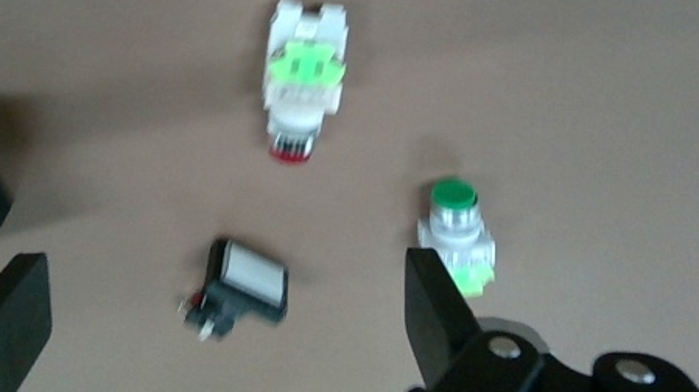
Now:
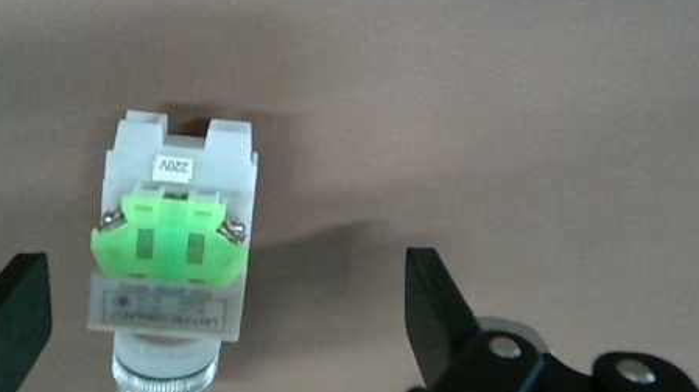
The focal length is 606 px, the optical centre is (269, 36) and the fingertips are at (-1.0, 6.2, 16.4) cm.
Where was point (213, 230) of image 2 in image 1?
[328, 59]
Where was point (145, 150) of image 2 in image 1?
[292, 21]
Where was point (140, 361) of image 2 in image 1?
[287, 122]
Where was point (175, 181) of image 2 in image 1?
[307, 36]
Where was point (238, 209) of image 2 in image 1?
[339, 49]
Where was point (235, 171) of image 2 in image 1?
[337, 31]
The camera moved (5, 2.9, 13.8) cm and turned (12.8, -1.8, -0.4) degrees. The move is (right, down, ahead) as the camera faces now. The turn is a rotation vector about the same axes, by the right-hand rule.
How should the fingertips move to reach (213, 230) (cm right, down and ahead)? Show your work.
Same point in image 1: (328, 59)
Lens distortion: small
Corrected for the turn = (328, 59) rotated by (-12.8, 1.8, 0.4) degrees = (349, 199)
Disparity in x = 349 - 213 = 136 px
Pixels from centre = 349 - 269 = 80 px
Depth = (focal length * move right - pixels from centre * move ahead) / disparity = (606 * 5 - 80 * 13.8) / 136 = (3030 - 1104) / 136 = 1926 / 136 = 14.2 cm
Right of the camera = (x - centre x) * depth / focal length = (213 - 269) * 14.2 / 606 = -1.3 cm
Down from the camera = (y - centre y) * depth / focal length = (230 - 36) * 14.2 / 606 = 4.5 cm
From the fingertips = (right, down, depth) - fingertips = (-1.3, 4.5, 14.2) - (-1.0, 6.2, 16.4) = (-0.3, -1.7, -2.2) cm
Is that point where the fingertips would close? no
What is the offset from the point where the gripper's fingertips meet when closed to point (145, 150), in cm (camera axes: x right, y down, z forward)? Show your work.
Same point in image 1: (292, 21)
Lens distortion: small
Corrected for the turn = (292, 21) rotated by (-12.8, 1.8, 0.4) degrees = (311, 158)
Disparity in x = 311 - 145 = 166 px
Pixels from centre = 311 - 269 = 42 px
Depth = (focal length * move right - pixels from centre * move ahead) / disparity = (606 * 5 - 42 * 13.8) / 166 = (3030 - 579.6) / 166 = 2450.4 / 166 = 14.8 cm
Right of the camera = (x - centre x) * depth / focal length = (145 - 269) * 14.8 / 606 = -3.0 cm
Down from the camera = (y - centre y) * depth / focal length = (150 - 36) * 14.8 / 606 = 2.8 cm
From the fingertips = (right, down, depth) - fingertips = (-3.0, 2.8, 14.8) - (-1.0, 6.2, 16.4) = (-2.0, -3.4, -1.6) cm
Is that point where the fingertips would close? no
